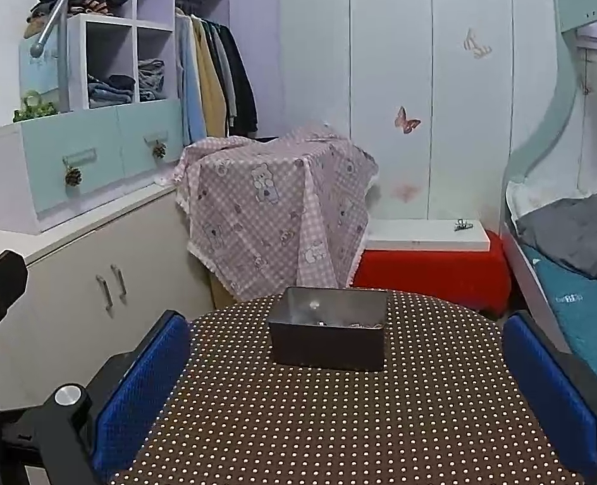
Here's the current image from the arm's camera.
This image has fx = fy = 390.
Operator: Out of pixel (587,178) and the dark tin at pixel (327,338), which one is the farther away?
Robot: pixel (587,178)
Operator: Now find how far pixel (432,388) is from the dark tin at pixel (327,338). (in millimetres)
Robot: 138mm
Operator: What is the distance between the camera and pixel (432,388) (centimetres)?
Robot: 42.0cm
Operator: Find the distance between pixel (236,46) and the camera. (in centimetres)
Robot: 163.3cm
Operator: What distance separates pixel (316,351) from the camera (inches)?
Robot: 18.5in
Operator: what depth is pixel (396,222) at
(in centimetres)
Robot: 186.9cm
